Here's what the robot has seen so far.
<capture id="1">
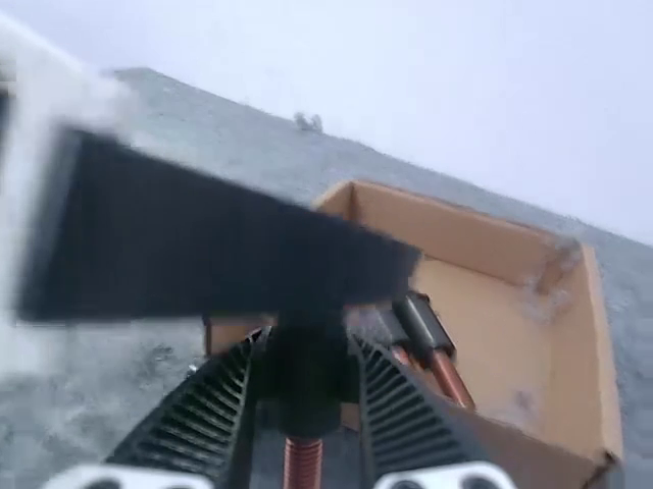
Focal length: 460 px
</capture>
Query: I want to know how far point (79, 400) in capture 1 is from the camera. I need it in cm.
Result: Somewhere near 19 centimeters.
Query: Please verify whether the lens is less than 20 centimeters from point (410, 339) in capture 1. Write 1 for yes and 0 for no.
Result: 0
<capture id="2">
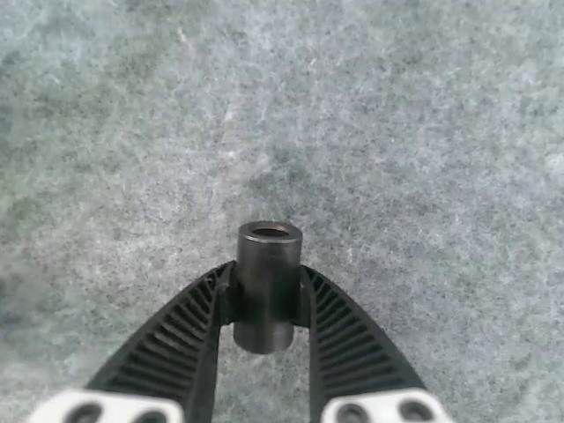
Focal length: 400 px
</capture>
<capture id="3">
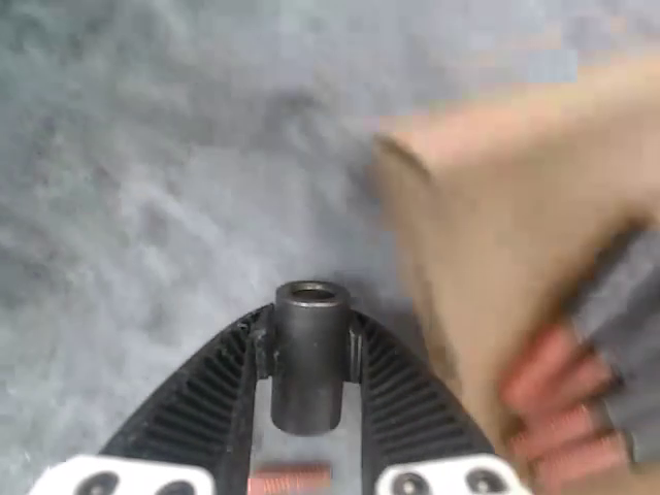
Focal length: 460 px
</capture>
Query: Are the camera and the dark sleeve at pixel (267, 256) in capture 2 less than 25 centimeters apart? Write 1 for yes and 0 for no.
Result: 1
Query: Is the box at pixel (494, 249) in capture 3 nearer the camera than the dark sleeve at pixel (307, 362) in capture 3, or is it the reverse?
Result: Pretty sure it's the dark sleeve.
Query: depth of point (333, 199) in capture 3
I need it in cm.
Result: Point (333, 199) in capture 3 sits about 13 centimeters away.
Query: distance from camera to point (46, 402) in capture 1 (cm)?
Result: Somewhere near 19 centimeters.
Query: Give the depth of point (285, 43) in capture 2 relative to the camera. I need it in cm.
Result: Roughly 15 centimeters from the viewpoint.
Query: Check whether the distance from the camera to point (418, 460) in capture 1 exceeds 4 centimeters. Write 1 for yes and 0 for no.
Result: 1
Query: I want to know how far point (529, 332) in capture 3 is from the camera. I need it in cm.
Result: About 15 centimeters.
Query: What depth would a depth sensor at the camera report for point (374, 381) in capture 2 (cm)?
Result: I'd say 8 centimeters.
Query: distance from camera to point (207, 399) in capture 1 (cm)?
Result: Maybe 9 centimeters.
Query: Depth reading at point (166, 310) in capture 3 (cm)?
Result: Estimated at 13 centimeters.
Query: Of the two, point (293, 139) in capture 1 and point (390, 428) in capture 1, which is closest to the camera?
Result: Point (390, 428) in capture 1 is closest.
